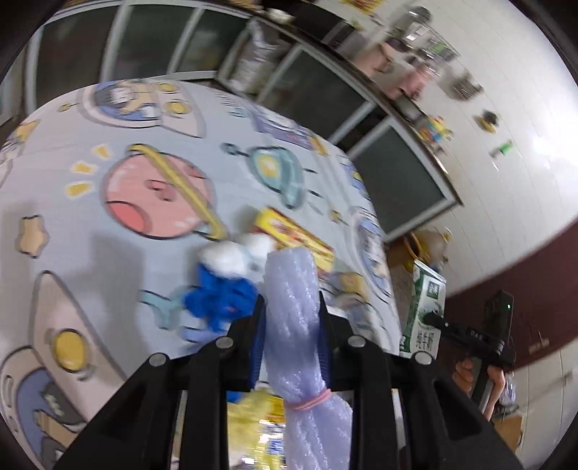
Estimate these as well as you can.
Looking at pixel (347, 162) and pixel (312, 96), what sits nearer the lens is pixel (347, 162).
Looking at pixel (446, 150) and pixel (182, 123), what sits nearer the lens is pixel (182, 123).
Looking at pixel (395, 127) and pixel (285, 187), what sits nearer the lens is pixel (285, 187).
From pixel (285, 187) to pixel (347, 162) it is 0.329 metres.
